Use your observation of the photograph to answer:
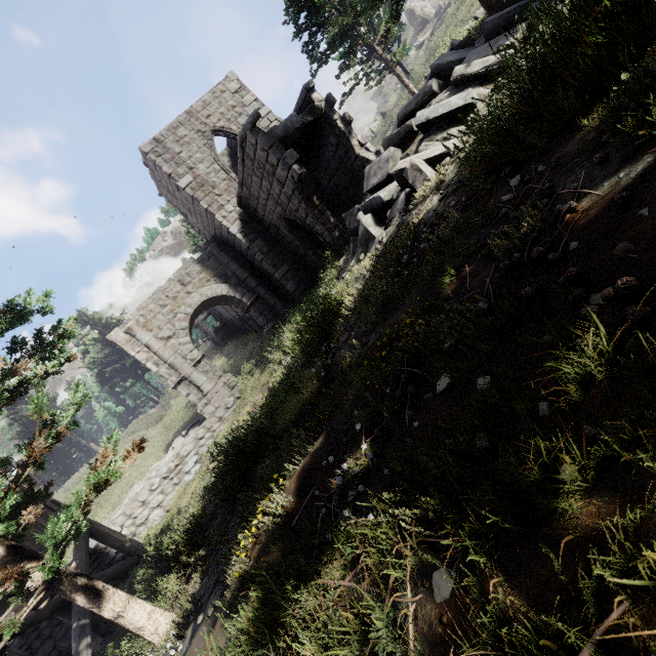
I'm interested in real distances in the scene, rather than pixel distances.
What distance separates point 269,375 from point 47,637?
13.5 metres

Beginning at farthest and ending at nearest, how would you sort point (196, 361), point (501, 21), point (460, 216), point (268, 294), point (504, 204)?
point (268, 294), point (196, 361), point (501, 21), point (460, 216), point (504, 204)

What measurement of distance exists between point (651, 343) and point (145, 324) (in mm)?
17896

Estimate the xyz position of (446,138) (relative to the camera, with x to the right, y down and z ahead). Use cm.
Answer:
(210, -335, 582)

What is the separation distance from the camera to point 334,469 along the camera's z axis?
9.02 ft

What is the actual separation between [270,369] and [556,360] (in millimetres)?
11035

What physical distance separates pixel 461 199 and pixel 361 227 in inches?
151

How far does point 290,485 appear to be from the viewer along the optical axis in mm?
3086

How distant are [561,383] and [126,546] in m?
13.6

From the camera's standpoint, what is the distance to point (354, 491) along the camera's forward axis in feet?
7.46

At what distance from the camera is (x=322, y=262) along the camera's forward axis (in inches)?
565

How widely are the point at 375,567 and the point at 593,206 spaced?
236 centimetres

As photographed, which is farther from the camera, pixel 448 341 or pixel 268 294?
pixel 268 294

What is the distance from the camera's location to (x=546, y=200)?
7.52ft

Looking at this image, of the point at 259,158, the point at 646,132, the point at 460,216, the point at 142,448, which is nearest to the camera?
the point at 646,132

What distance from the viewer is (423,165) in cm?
550

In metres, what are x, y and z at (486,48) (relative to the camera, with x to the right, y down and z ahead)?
(2.97, -5.24, 6.15)

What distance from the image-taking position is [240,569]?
2.66m

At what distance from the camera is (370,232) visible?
730 centimetres

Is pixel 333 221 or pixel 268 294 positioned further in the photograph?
pixel 268 294

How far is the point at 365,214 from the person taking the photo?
7.91 metres

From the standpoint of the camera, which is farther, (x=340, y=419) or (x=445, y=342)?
(x=340, y=419)

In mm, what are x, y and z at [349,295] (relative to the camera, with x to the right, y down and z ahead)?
(438, -673, 6832)
